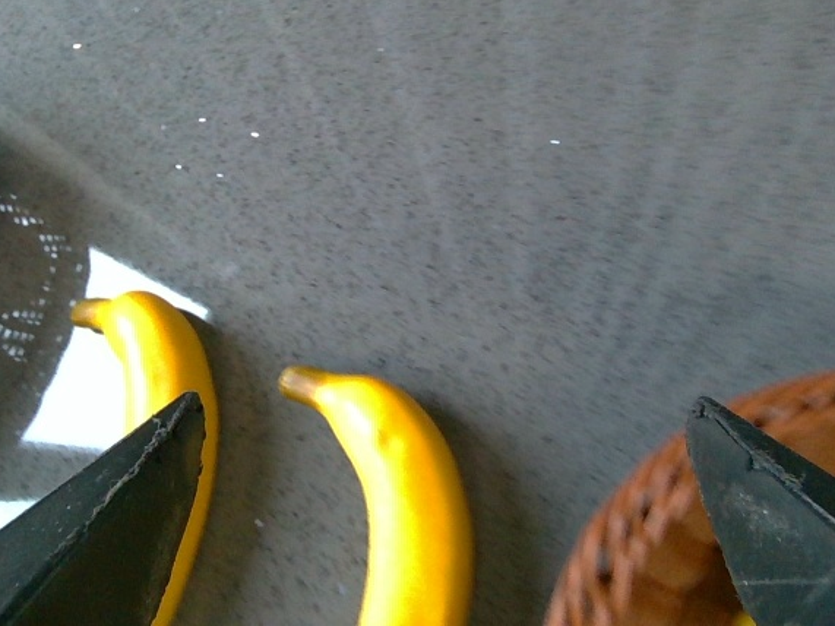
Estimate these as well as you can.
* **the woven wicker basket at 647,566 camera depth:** 162 millimetres
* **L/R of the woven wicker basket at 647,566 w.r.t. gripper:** right
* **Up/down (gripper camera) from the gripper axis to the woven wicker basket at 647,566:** down
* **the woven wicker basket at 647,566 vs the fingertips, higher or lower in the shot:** lower
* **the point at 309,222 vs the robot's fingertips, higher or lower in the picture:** higher
